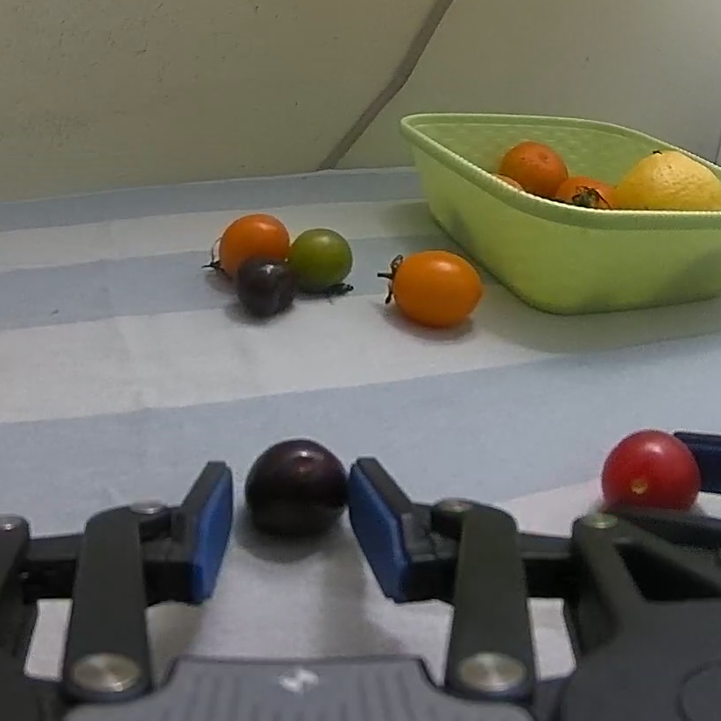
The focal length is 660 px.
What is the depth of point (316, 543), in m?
0.166
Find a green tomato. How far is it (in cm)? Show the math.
Location: (320, 259)
Opposite edges: (307, 229), (333, 289)
Size in pixels = √((333 - 307)² + (289 - 229)²) = 65 px
True size ≈ 2.8 cm
Depth = focal length × true size / size in pixels = 660 × 2.8 / 65 = 28.4 cm
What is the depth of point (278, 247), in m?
0.282
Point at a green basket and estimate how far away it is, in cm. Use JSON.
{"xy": [590, 259], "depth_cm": 25.5}
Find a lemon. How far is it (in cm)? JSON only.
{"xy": [673, 182], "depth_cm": 26.8}
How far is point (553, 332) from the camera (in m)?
0.263
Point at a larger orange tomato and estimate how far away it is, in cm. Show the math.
Location: (438, 287)
Opposite edges: (387, 290), (483, 290)
Size in pixels = 483 - 387 = 96 px
True size ≈ 3.9 cm
Depth = focal length × true size / size in pixels = 660 × 3.9 / 96 = 26.8 cm
